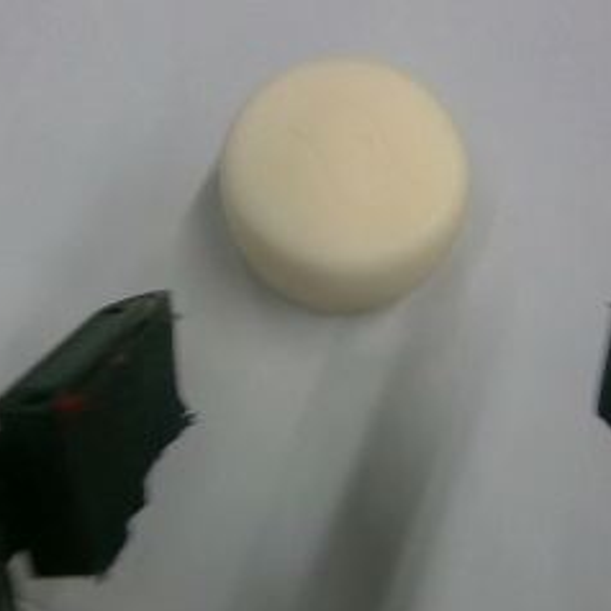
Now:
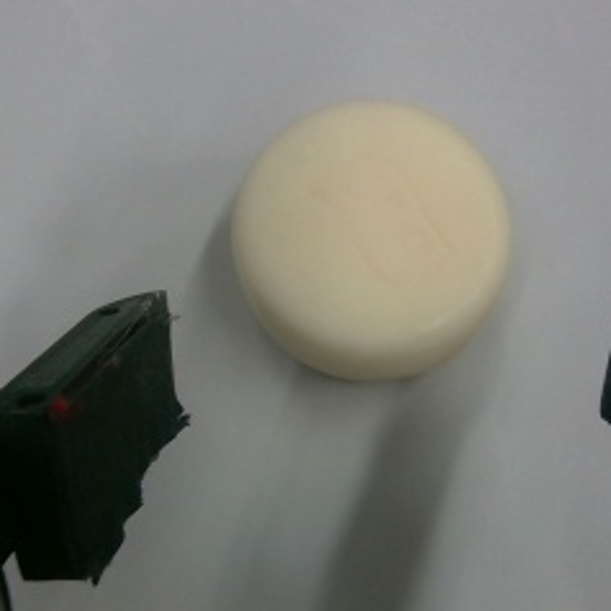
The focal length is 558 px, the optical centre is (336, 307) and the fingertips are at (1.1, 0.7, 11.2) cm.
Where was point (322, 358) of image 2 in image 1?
[304, 286]
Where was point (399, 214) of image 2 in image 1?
[369, 154]
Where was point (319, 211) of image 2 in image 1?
[299, 149]
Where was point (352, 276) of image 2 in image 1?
[325, 205]
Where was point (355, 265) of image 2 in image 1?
[329, 196]
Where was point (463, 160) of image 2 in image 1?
[430, 113]
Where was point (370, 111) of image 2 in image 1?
[350, 67]
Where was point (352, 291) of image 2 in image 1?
[325, 218]
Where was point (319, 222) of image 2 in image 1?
[299, 158]
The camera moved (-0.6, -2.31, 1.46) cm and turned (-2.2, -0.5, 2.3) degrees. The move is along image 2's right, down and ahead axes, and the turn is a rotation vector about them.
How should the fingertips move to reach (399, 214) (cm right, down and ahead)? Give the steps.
Match in image 1: (369, 154)
Lens distortion: small
Without the rotation = (369, 154) rotated by (2.2, 0.5, -2.3) degrees = (368, 129)
Shift in y = 129 - 214 = -85 px
Pixels from centre = 129 - 307 = -178 px
Depth = (focal length · move down - pixels from centre · move ahead) / shift = (558 · (-2.31) - (-178) · 1.46) / (-85) = (-1288.98 - (-259.88)) / (-85) = -1029.1 / (-85) = 12.1 cm
Right of the camera = (x - centre x) · depth / focal length = (399 - 336) · 12.1 / 558 = 1.4 cm
Down from the camera = (y - centre y) · depth / focal length = (214 - 307) · 12.1 / 558 = -2.0 cm
From the fingertips = (right, down, depth) - fingertips = (1.4, -2.0, 12.1) - (1.1, 0.7, 11.2) = (0.3, -2.7, 0.9) cm
Between the fingers? no
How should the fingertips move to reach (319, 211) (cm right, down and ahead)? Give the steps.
Match in image 1: (299, 149)
Lens distortion: small
Without the rotation = (299, 149) rotated by (2.2, 0.5, -2.3) degrees = (297, 127)
Shift in y = 127 - 211 = -84 px
Pixels from centre = 127 - 307 = -180 px
Depth = (focal length · move down - pixels from centre · move ahead) / shift = (558 · (-2.31) - (-180) · 1.46) / (-84) = (-1288.98 - (-262.8)) / (-84) = -1026.18 / (-84) = 12.2 cm
Right of the camera = (x - centre x) · depth / focal length = (319 - 336) · 12.2 / 558 = -0.4 cm
Down from the camera = (y - centre y) · depth / focal length = (211 - 307) · 12.2 / 558 = -2.1 cm
From the fingertips = (right, down, depth) - fingertips = (-0.4, -2.1, 12.2) - (1.1, 0.7, 11.2) = (-1.5, -2.8, 1.0) cm
Between the fingers? no
